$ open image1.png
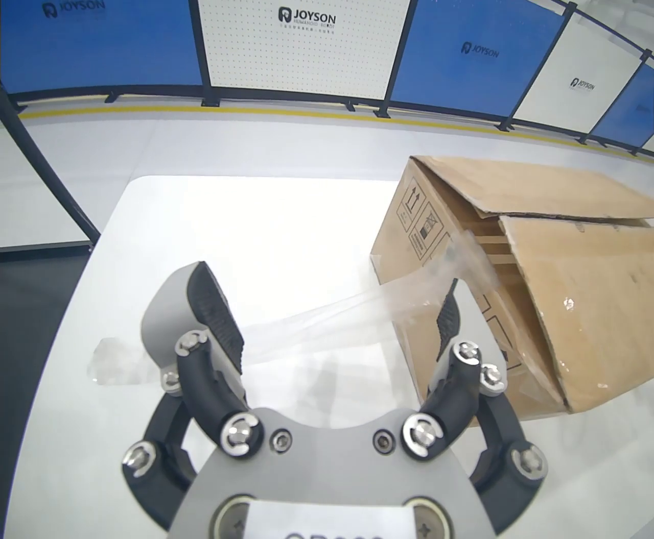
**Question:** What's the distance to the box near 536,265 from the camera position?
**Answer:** It's 15.2 centimeters away.

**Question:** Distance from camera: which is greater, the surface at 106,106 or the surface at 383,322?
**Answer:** The farther one is the surface at 106,106.

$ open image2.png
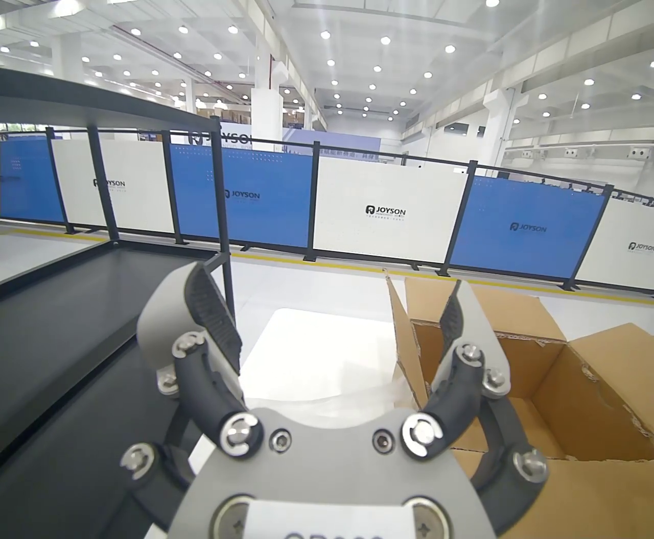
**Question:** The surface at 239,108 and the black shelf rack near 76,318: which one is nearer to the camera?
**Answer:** I'd say the black shelf rack near 76,318.

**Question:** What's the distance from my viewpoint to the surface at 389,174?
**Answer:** I'd estimate 233.2 centimeters.

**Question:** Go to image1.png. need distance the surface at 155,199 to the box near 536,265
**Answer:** Just about 48.3 centimeters.

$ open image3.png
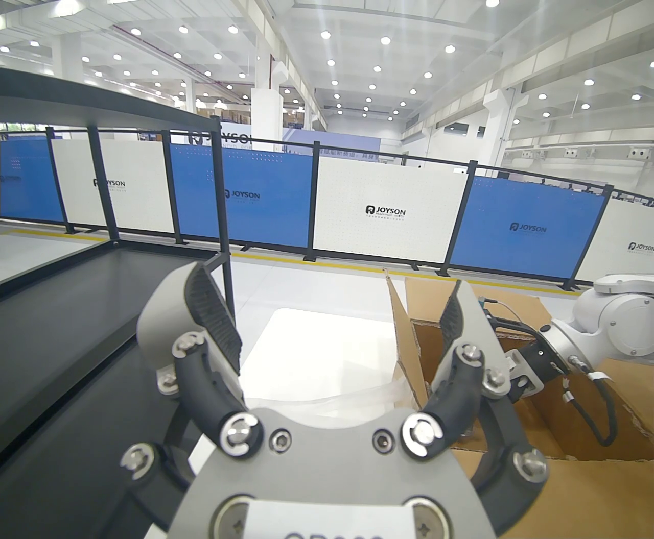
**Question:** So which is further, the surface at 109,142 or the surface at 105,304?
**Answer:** That's the surface at 109,142.

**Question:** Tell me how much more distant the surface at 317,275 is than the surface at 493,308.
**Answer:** Something like 187.7 centimeters.

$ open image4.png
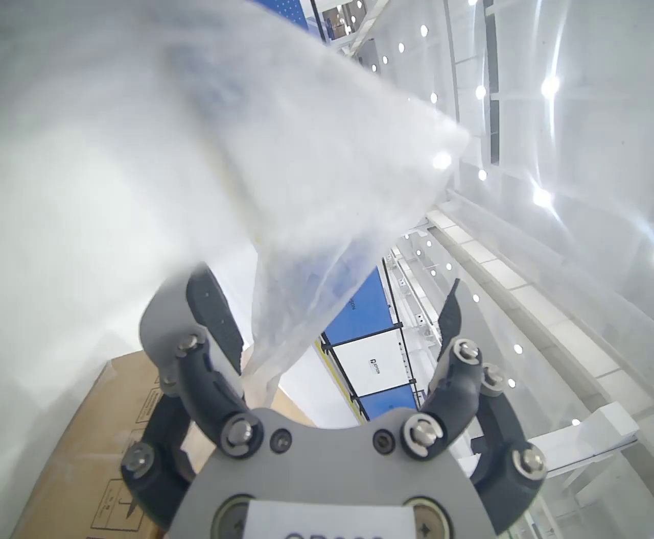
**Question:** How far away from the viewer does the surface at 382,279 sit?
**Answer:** 289.7 centimeters, roughly.

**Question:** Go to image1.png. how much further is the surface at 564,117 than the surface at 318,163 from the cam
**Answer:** Just about 92.2 centimeters.

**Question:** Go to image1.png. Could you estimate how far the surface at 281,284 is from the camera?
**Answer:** Roughly 32.3 centimeters.

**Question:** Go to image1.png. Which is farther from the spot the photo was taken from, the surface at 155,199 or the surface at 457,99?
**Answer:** The surface at 457,99 is more distant.

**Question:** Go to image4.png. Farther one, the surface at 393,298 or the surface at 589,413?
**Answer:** The surface at 589,413.

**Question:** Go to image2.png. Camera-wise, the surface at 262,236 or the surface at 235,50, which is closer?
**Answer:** The surface at 262,236.

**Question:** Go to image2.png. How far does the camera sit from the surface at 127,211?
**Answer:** 253.9 centimeters from the camera.

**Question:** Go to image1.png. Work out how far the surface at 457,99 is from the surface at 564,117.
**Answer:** They're about 148.3 centimeters apart.

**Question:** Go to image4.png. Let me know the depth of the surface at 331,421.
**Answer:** 283.8 centimeters, roughly.

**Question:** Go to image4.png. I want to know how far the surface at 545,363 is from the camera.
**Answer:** Its depth is about 444.5 centimeters.

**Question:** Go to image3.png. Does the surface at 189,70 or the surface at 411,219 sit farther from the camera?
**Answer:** It would be the surface at 189,70.

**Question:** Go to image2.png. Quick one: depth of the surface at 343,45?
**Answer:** About 419.5 centimeters.

